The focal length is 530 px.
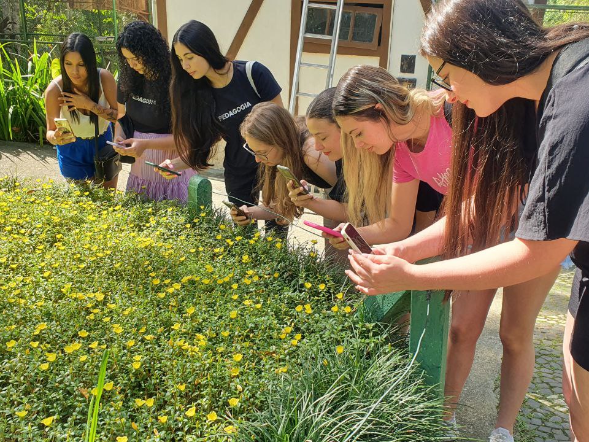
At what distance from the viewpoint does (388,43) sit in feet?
19.9

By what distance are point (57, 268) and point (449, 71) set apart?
1989 millimetres

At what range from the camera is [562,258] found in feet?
3.54

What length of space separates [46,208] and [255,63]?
1491 mm

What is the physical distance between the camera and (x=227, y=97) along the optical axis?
3076 mm

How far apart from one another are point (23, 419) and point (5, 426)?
7cm

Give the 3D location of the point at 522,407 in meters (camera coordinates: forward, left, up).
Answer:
(2.41, -1.05, -0.86)

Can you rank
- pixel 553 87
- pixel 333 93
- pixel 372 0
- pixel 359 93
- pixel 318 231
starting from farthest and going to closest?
pixel 372 0, pixel 318 231, pixel 333 93, pixel 359 93, pixel 553 87

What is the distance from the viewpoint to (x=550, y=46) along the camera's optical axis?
3.58 ft

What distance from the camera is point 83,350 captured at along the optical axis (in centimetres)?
185

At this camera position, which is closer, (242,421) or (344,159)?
(242,421)

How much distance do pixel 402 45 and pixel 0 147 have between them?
15.5 ft

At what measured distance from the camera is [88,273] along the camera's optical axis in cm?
241

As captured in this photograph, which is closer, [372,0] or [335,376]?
[335,376]

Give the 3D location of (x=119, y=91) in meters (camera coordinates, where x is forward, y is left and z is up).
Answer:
(3.47, 1.13, 0.84)

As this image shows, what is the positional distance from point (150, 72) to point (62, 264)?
139 cm

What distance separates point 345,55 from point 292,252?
4.39 metres

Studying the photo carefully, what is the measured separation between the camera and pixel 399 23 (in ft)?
19.6

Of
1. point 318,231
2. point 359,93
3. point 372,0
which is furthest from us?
point 372,0

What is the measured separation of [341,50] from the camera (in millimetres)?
6268

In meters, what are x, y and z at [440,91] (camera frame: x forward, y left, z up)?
(2.10, -0.58, 0.52)

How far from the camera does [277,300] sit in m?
2.10

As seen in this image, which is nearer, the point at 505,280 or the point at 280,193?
the point at 505,280
